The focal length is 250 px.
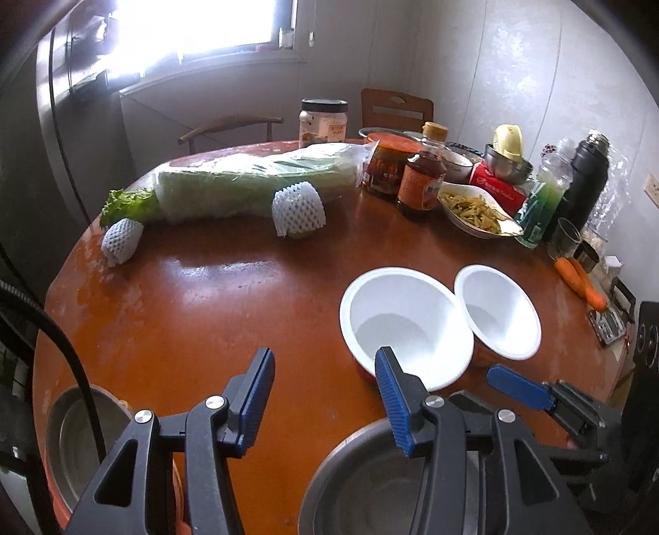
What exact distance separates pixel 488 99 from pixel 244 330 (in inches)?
48.60

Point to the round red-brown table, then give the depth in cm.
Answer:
(206,309), 23.6 cm

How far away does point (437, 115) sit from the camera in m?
1.010

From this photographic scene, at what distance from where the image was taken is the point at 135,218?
0.881 feet

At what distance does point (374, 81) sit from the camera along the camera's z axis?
3.384 feet

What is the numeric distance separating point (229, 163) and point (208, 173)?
25.2cm

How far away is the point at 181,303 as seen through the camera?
237 mm

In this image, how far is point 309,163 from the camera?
12.44 inches

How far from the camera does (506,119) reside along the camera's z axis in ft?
2.162

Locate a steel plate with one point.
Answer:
(70, 445)

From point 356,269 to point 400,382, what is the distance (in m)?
0.206

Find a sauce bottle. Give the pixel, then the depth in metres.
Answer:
[422,181], 0.320 metres

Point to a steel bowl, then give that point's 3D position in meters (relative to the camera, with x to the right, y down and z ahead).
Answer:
[354,490], at (0.020, 0.148, 0.140)

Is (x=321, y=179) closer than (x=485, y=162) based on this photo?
Yes

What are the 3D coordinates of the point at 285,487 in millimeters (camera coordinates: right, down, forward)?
(-31, 147, 141)

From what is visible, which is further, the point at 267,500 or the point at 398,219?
the point at 398,219

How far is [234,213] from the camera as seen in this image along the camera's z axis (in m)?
0.326

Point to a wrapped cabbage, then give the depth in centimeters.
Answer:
(255, 185), 28.4 centimeters

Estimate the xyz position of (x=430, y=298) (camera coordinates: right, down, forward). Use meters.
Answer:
(0.093, 0.010, 0.214)

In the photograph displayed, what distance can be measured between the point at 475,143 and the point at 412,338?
112.8 cm

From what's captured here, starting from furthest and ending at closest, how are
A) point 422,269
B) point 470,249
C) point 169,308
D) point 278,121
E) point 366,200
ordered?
point 278,121, point 366,200, point 470,249, point 422,269, point 169,308

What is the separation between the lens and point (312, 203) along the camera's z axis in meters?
0.279
